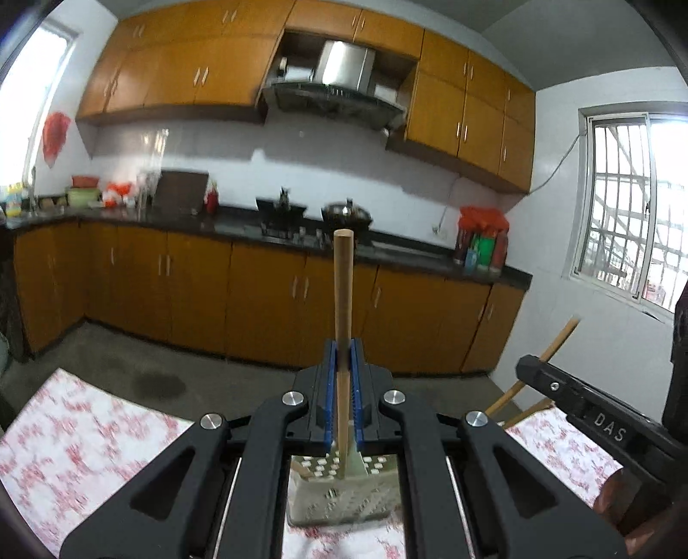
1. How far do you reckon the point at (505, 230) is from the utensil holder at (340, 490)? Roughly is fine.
around 2.1 m
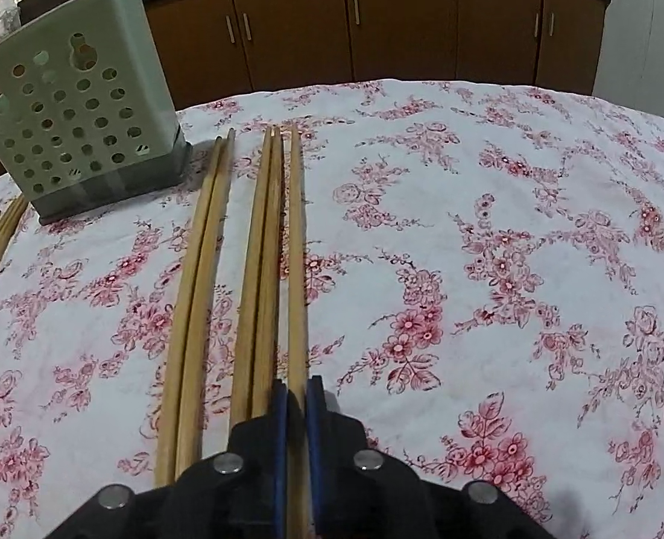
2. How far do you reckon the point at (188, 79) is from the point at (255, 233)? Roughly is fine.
around 1.3 m
